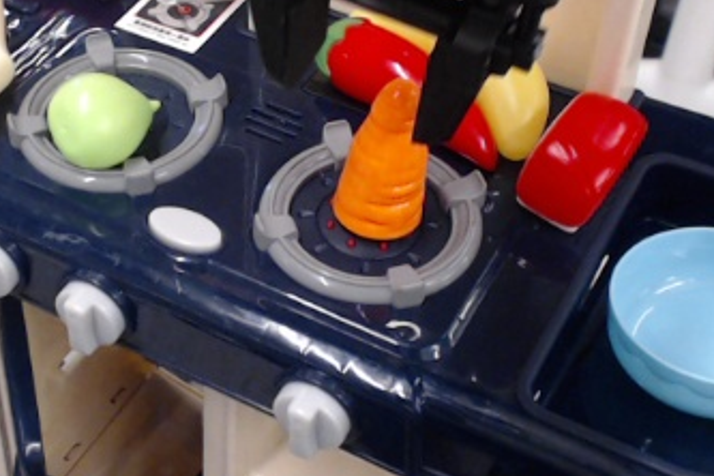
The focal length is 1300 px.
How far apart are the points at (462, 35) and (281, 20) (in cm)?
5.9
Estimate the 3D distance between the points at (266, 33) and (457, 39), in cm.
6.6
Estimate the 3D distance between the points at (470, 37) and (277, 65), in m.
0.07
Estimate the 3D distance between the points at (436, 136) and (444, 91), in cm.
2.2
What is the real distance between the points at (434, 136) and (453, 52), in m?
0.04
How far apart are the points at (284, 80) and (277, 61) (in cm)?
0.9
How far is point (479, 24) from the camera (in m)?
0.37
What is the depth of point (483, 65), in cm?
36.9
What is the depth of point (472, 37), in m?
0.36
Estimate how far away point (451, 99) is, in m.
0.38
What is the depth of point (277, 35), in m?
0.40
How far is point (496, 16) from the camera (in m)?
0.36
